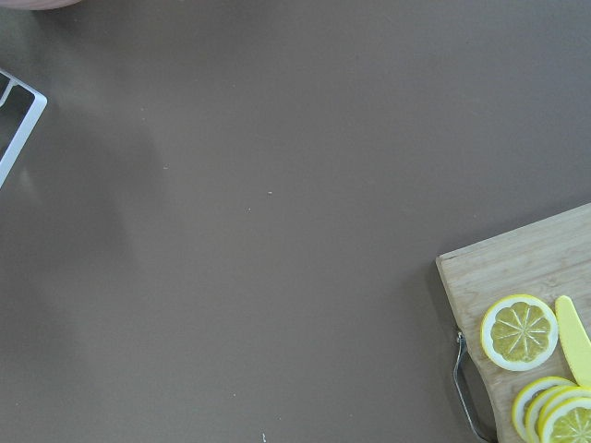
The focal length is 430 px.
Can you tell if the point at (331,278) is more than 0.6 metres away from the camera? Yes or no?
no
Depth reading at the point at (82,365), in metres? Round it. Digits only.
0.37
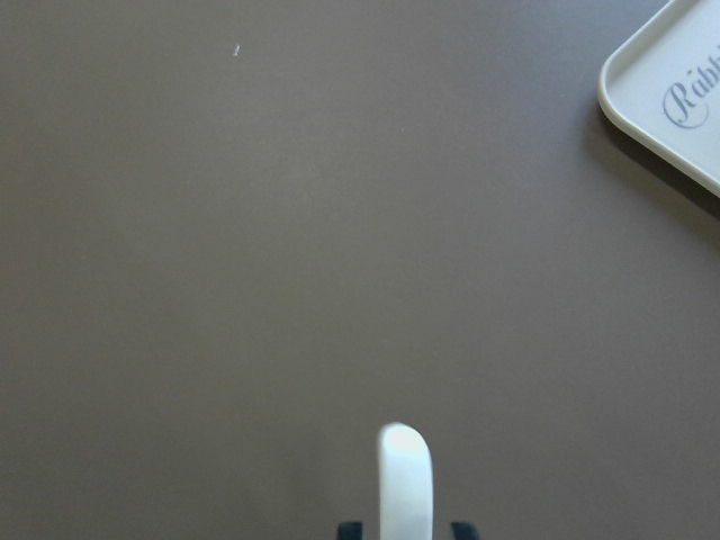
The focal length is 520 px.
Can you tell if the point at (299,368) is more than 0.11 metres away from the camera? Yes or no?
yes
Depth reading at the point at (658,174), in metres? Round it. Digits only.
0.28
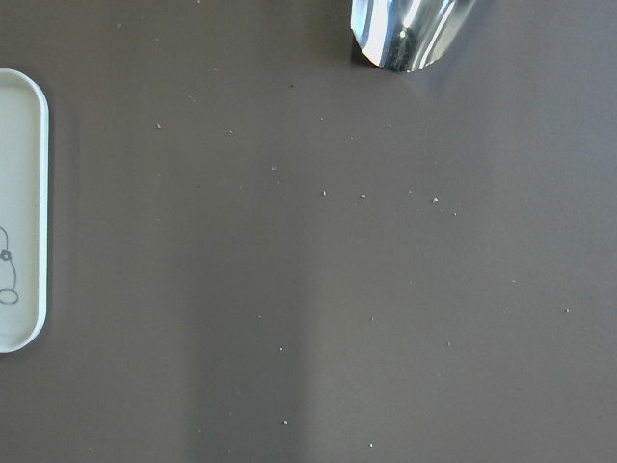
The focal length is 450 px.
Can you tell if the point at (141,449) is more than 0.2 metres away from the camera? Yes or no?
yes
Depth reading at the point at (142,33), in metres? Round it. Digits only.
0.34
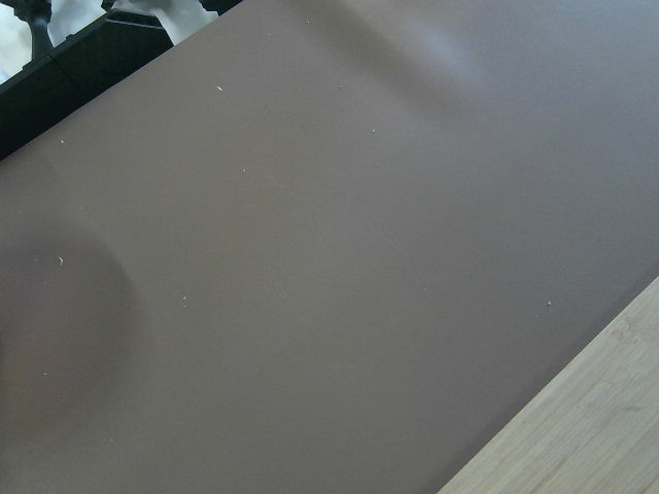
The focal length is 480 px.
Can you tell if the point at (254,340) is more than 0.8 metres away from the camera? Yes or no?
no
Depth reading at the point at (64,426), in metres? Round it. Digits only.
0.38
